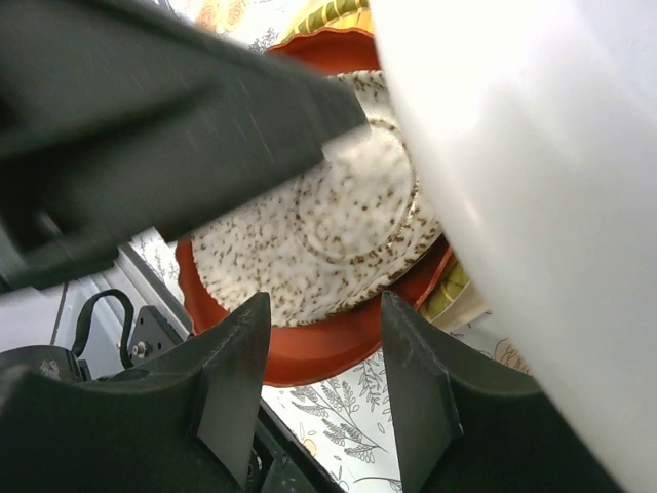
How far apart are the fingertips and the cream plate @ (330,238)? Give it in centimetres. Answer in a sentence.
The distance from the fingertips to the cream plate is 4.3 cm.
